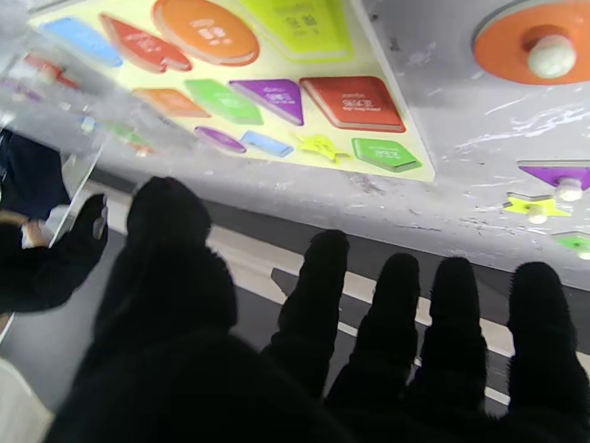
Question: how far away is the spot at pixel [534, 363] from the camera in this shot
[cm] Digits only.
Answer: 9.8

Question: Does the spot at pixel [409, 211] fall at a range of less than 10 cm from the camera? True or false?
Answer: False

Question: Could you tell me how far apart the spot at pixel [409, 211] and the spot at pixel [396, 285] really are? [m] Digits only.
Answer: 0.197

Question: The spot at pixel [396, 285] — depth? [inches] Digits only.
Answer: 5.1

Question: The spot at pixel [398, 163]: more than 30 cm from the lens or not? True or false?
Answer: False

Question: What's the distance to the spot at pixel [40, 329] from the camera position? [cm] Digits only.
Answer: 94.0

